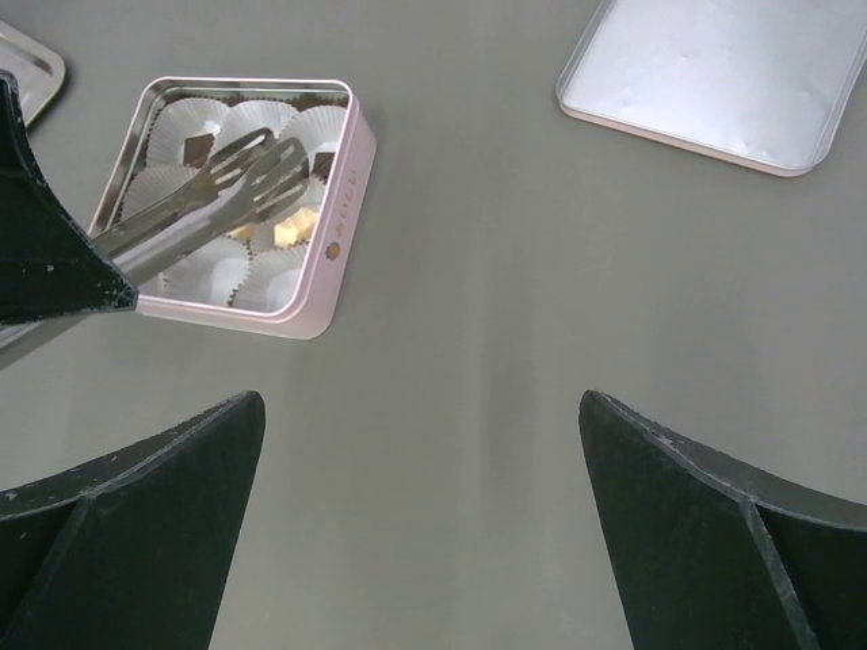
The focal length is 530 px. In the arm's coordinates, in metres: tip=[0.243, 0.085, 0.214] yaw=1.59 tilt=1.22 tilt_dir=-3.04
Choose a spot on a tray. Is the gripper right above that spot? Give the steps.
Tray: pixel (741, 81)
Going straight down, the gripper lands at: (491, 465)
Error right in the image ≈ 0.187 m
Error up in the image ≈ 0.257 m
Image right, in the arm's axes = (cos(yaw), sin(yaw)) = (cos(1.59), sin(1.59)) = (-0.019, 1.000)
Image up, in the arm's axes = (-sin(yaw), cos(yaw)) = (-1.000, -0.019)
Move = error right × image right + error up × image up = 0.187 × (-0.019, 1.000) + 0.257 × (-1.000, -0.019) = (-0.261, 0.182) m
Target = tip + move = (0.243, 0.085) + (-0.261, 0.182) = (-0.018, 0.267) m
Distance to move = √((-0.261)² + 0.182²) = 0.318 m
Lined up (within 0.02 m)? 0.318 ≥ 0.02, so no
